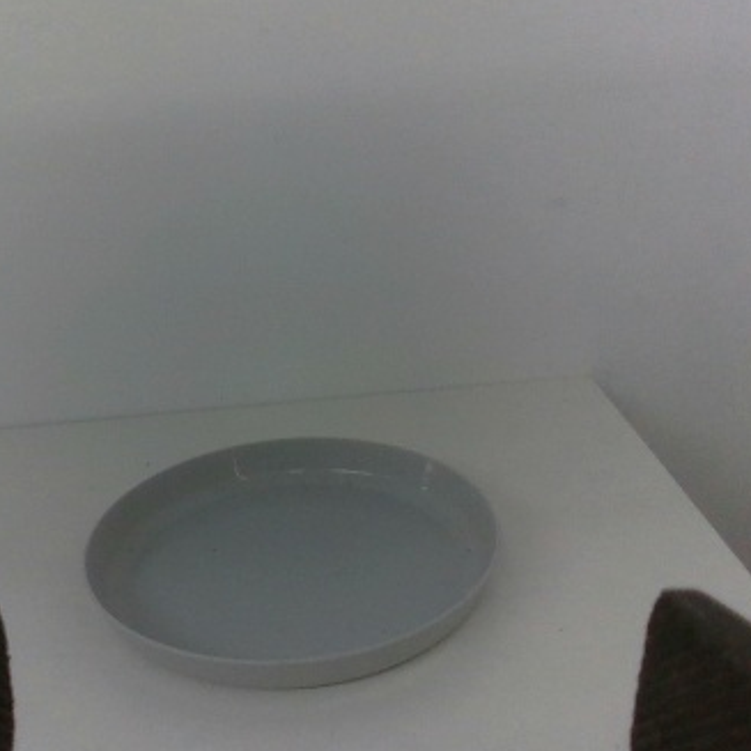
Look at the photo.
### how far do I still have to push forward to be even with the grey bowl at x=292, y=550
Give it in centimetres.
about 33.6 centimeters

